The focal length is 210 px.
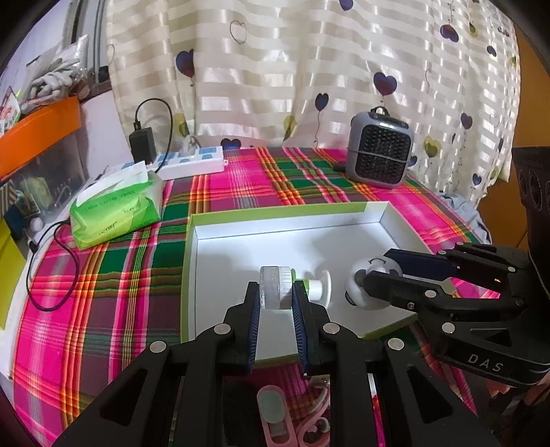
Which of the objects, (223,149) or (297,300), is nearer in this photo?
(297,300)

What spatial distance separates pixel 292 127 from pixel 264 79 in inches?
5.05

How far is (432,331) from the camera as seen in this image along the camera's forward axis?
0.237 feet

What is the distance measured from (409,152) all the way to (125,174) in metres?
0.438

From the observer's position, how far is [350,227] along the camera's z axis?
254 millimetres

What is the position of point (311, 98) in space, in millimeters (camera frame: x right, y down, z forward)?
(76, -284, 375)

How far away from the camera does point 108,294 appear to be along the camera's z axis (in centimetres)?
15.9

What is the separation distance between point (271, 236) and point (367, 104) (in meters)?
0.445

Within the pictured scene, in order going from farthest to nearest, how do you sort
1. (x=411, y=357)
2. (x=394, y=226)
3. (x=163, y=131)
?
(x=163, y=131)
(x=394, y=226)
(x=411, y=357)

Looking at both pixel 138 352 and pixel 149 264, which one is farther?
pixel 149 264

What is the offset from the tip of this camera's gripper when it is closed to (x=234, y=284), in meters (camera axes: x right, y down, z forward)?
(-0.036, 0.012, 0.055)

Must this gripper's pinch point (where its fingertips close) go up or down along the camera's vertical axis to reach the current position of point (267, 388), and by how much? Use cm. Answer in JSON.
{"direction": "down", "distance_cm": 6.0}

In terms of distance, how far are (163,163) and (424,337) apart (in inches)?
17.25

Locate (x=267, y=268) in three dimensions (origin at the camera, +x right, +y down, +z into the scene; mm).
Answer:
(-4, 20, 122)

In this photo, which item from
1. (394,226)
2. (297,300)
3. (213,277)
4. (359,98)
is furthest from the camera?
(359,98)

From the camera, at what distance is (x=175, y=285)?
179 mm

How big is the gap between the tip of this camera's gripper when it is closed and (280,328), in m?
0.050

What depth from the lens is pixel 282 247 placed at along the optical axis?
22.3cm

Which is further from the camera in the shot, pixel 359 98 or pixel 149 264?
pixel 359 98

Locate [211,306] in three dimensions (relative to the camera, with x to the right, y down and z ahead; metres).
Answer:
(-0.053, 0.062, 0.167)

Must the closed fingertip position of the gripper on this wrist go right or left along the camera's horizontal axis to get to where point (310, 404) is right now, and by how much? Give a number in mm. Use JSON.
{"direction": "right", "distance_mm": 25}

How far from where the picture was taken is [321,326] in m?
0.079

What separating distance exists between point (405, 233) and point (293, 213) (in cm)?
13.9

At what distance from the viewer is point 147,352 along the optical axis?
0.059m

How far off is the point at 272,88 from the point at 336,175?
0.732 feet

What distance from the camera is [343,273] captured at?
20.2 centimetres

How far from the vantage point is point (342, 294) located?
18.3 centimetres
